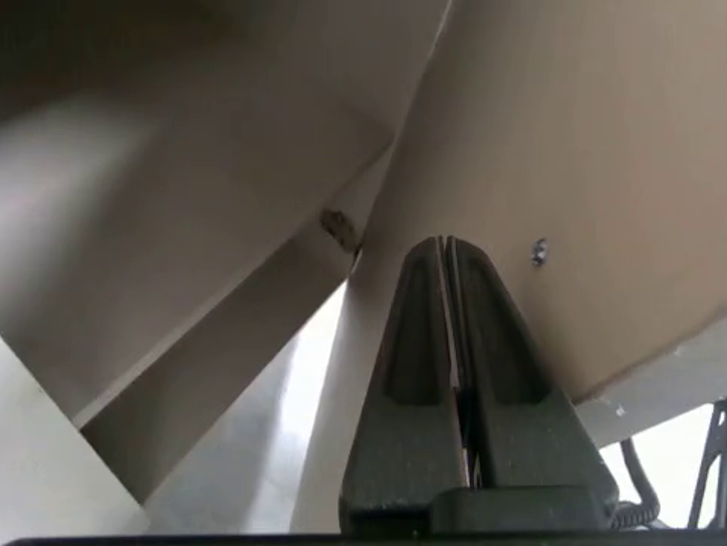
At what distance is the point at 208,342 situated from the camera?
0.640m

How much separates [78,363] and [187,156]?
0.196 m

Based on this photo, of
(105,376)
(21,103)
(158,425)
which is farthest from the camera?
(158,425)

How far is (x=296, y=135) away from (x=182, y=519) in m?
0.502

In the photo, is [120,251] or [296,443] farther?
[296,443]

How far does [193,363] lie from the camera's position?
62.2cm

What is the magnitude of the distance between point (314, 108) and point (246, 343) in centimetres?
31.0

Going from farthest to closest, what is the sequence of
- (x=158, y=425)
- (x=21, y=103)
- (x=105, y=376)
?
(x=158, y=425), (x=21, y=103), (x=105, y=376)

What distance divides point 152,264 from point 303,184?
150 millimetres

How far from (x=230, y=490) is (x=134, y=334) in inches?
15.79

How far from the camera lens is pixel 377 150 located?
1.657 ft

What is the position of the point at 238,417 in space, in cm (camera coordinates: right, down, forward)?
(-18.0, 21.0, 73.0)

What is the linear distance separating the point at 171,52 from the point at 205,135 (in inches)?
4.47

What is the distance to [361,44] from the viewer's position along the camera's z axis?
0.467m

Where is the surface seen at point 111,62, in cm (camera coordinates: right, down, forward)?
(-23.5, -19.6, 48.1)

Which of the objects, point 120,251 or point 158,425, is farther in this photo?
point 158,425

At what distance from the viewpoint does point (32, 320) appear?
0.346 metres

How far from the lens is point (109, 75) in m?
0.473

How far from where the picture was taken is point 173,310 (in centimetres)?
37.6

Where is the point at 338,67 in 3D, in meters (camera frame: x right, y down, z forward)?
(-0.024, -0.206, 0.498)

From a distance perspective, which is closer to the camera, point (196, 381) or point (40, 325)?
point (40, 325)

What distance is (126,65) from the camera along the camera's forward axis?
483mm

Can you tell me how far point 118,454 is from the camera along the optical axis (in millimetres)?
553
